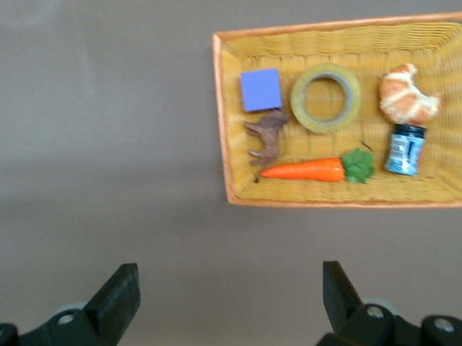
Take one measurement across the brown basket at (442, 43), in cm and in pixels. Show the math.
Actual size ≈ 28.5 cm
Edges: (346, 21), (358, 207)
Size in pixels = √((358 - 346)² + (207 - 21)²) = 186 px
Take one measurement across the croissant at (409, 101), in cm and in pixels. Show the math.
Actual size ≈ 9.6 cm
Edges: (386, 75), (427, 120)
Size in pixels = √((427 - 386)² + (120 - 75)²) = 61 px
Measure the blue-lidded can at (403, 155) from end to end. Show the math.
Actual size ≈ 7.7 cm
Edges: (400, 173), (410, 125)
Size in pixels = √((410 - 400)² + (173 - 125)²) = 49 px
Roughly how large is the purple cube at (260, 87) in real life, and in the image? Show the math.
Actual size ≈ 6.1 cm
Edges: (258, 70), (263, 109)
Size in pixels = √((263 - 258)² + (109 - 70)²) = 39 px
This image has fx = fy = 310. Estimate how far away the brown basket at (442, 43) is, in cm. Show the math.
Depth = focal length · actual size / size in pixels = 310 · 28.5 / 186 = 47.5 cm
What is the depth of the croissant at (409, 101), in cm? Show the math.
Depth = focal length · actual size / size in pixels = 310 · 9.6 / 61 = 48.8 cm
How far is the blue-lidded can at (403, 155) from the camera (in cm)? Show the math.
Depth = focal length · actual size / size in pixels = 310 · 7.7 / 49 = 48.7 cm
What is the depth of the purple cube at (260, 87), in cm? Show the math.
Depth = focal length · actual size / size in pixels = 310 · 6.1 / 39 = 48.5 cm
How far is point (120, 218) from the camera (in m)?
0.631
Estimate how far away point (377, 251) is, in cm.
55.5
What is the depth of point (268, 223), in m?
0.583
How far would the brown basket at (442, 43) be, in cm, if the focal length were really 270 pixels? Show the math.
Depth = focal length · actual size / size in pixels = 270 · 28.5 / 186 = 41.4 cm
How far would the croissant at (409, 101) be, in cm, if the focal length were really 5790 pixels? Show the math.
Depth = focal length · actual size / size in pixels = 5790 · 9.6 / 61 = 911.2 cm
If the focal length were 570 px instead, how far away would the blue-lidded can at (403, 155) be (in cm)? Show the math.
Depth = focal length · actual size / size in pixels = 570 · 7.7 / 49 = 89.6 cm
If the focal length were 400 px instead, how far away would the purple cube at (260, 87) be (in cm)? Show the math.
Depth = focal length · actual size / size in pixels = 400 · 6.1 / 39 = 62.6 cm
